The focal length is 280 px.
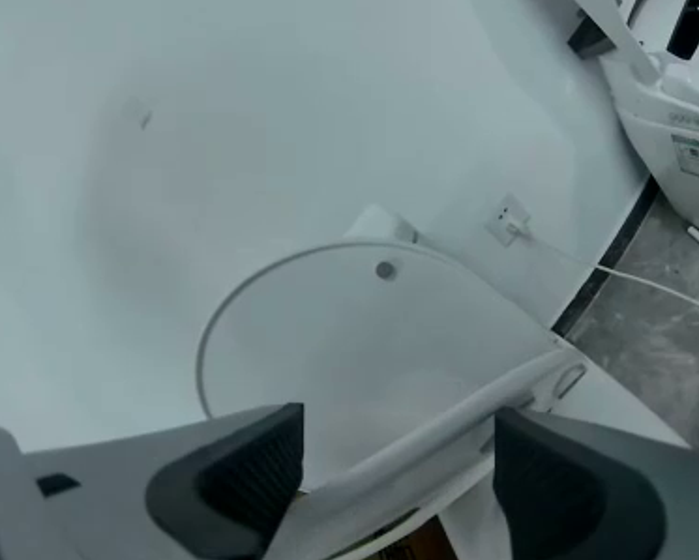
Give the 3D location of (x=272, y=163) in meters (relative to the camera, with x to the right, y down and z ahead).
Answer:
(-0.116, -0.169, 0.397)

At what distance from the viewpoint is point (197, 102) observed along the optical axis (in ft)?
1.127

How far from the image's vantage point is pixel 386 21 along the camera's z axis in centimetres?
32.8

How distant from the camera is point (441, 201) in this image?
461mm

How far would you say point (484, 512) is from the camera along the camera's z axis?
1.015 feet

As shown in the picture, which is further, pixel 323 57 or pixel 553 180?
pixel 553 180

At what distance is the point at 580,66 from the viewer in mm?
376

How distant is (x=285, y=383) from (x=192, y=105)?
1.273ft

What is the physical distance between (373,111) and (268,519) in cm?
45.5

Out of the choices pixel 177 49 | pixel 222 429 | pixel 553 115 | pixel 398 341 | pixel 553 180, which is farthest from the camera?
pixel 553 180

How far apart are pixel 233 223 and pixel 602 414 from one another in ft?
1.869

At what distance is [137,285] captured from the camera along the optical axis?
436 mm

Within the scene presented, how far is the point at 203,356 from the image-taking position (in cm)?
25.6

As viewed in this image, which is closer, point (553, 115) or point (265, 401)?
point (265, 401)

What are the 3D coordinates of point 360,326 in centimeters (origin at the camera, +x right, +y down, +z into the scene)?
(1.0, 4.2, 25.4)

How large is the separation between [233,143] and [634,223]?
993 mm

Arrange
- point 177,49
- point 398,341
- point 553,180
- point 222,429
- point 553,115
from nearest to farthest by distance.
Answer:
point 222,429 < point 398,341 < point 177,49 < point 553,115 < point 553,180

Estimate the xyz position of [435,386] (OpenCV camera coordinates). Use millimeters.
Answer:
(89, 114, 281)

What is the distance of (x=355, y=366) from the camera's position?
269mm

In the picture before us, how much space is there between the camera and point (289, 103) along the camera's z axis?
0.365 meters

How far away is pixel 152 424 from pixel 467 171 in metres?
0.849

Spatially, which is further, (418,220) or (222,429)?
(418,220)

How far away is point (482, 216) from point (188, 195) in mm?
499
